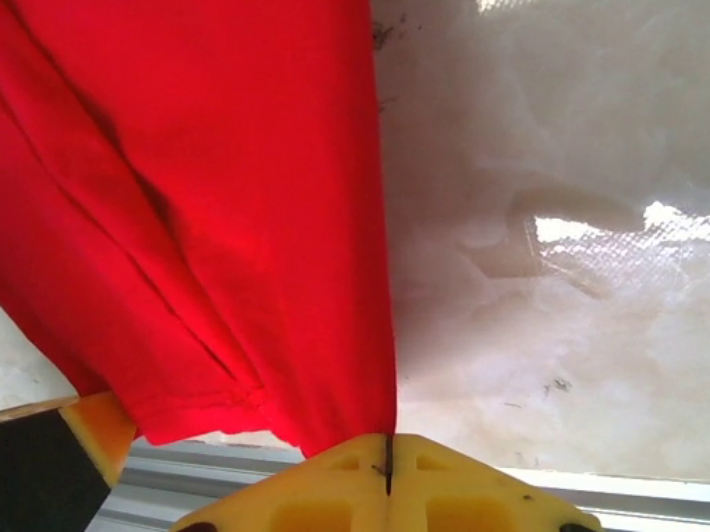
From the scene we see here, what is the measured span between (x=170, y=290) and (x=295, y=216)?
6.2cm

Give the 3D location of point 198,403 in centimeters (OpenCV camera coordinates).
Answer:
(-5.3, 4.7, 19.1)

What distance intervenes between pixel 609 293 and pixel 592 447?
4.9cm

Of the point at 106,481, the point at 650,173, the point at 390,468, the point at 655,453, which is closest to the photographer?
the point at 390,468

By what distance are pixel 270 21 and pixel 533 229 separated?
0.07 metres

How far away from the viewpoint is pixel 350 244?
0.12 metres

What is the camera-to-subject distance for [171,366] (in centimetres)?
18.8

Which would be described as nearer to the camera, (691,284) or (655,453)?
(691,284)

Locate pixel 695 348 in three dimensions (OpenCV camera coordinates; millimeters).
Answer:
(78, 19, 121)

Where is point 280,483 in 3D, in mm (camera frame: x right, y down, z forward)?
(-10, 29, 74)

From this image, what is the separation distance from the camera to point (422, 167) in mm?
131

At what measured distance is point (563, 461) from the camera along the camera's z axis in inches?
6.01

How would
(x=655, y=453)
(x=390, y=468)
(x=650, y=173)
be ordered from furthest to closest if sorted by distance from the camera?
(x=655, y=453), (x=650, y=173), (x=390, y=468)

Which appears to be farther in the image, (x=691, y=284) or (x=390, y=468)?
(x=691, y=284)

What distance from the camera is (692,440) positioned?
0.13m

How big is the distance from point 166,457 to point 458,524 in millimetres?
204

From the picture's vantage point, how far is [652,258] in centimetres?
11.6

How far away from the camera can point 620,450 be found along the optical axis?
142mm

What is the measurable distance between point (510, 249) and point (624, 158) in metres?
0.03

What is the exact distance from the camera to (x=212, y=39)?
125mm

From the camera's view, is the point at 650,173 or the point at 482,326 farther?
the point at 482,326

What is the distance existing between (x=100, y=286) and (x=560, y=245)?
14.4 centimetres

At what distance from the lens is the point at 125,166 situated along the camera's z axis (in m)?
0.16
